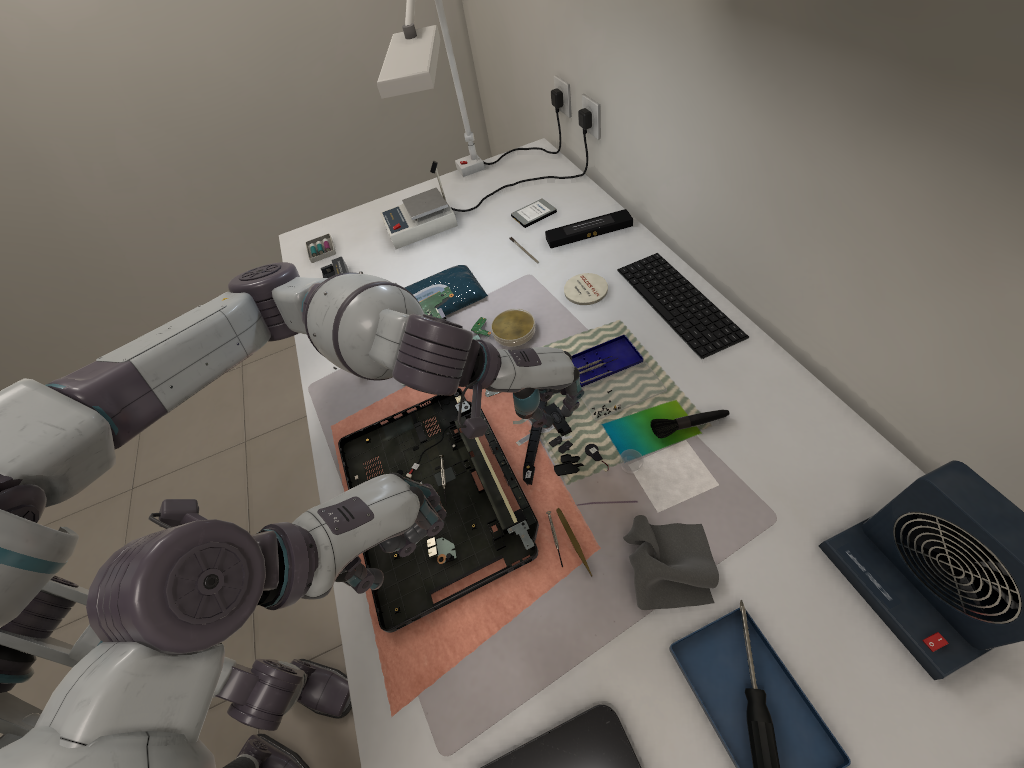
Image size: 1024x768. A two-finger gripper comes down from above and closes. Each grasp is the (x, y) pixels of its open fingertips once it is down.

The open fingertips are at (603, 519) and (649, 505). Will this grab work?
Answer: No

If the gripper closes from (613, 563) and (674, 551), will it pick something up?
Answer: Yes

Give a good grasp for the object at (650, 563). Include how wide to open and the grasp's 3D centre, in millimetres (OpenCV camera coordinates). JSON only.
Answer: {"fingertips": [[619, 567], [670, 552]], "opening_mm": 76, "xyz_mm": [186, 246, 650]}

